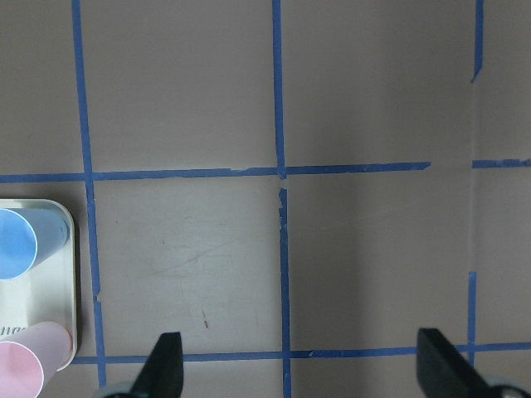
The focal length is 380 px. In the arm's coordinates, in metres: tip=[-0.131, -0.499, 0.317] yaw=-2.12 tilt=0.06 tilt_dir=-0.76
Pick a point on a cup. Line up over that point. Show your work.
Cup: at (34, 234)
Where the gripper would land: (276, 232)
Error right in the picture ≈ -0.254 m
Error up in the picture ≈ 0.016 m
Picture right, in the arm's axes = (cos(yaw), sin(yaw)) = (cos(-2.12), sin(-2.12)) = (-0.522, -0.853)
Picture up, in the arm's axes = (-sin(yaw), cos(yaw)) = (0.853, -0.522)
Move = error right · picture right + error up · picture up = -0.254 · (-0.522, -0.853) + 0.016 · (0.853, -0.522) = (0.146, 0.208) m
New position = tip + move = (-0.131, -0.499) + (0.146, 0.208) = (0.015, -0.291) m
Length of the move = √(0.146² + 0.208²) = 0.254 m
Lined up already (within 0.02 m)? 0.254 ≥ 0.02, so no
